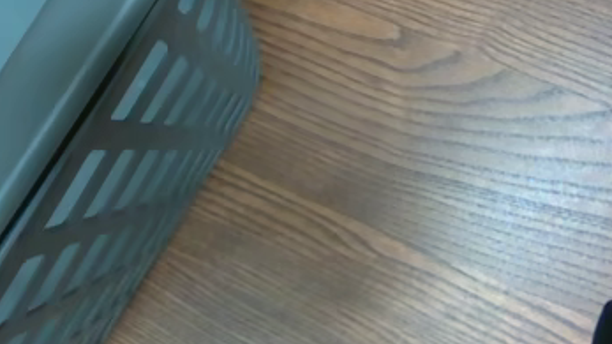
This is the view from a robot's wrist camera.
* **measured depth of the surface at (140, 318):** 383 millimetres
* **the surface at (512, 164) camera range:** 351 millimetres
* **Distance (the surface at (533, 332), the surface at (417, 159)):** 122 millimetres
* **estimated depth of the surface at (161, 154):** 228 millimetres
